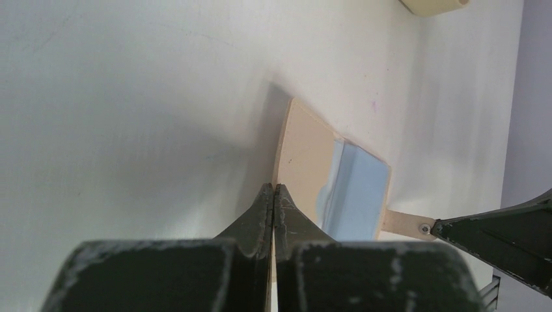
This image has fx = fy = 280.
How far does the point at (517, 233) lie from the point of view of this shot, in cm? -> about 22.3 cm
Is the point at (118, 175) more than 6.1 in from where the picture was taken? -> no
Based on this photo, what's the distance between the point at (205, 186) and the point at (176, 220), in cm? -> about 2.2 cm
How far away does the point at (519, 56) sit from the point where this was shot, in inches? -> about 25.8 in
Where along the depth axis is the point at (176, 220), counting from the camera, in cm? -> about 14.0 cm
